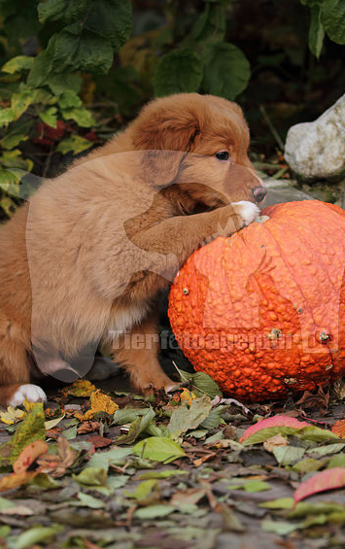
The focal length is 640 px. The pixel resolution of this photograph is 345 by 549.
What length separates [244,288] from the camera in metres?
2.94

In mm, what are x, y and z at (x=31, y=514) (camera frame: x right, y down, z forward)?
(-458, 780, 2085)

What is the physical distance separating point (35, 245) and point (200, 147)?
3.28 feet

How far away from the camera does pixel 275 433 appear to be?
8.48 ft

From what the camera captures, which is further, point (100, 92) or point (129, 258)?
point (100, 92)

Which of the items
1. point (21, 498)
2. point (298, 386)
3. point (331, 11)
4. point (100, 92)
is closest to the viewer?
point (21, 498)

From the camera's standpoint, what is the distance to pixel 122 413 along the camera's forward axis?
121 inches

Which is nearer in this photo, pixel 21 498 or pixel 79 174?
pixel 21 498

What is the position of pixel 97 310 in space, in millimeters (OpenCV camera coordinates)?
(-388, 187, 3339)

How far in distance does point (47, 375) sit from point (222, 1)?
3022mm

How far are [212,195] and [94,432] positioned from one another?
131 centimetres

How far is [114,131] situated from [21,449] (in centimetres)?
343

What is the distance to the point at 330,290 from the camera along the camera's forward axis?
2.92m

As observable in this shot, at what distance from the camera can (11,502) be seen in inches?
84.7

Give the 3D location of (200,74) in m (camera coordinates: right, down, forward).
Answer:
(0.20, -1.43, 4.61)

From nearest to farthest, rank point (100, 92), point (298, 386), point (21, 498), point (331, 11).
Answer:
1. point (21, 498)
2. point (298, 386)
3. point (331, 11)
4. point (100, 92)

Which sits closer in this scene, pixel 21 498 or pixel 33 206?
pixel 21 498

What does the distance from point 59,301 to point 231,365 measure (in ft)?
3.16

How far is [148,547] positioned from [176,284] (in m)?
1.55

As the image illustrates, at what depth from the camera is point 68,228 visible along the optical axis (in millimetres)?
3310

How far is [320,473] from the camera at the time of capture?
2.13 metres

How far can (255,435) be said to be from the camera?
2.57 metres

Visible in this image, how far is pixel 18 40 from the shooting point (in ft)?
16.8
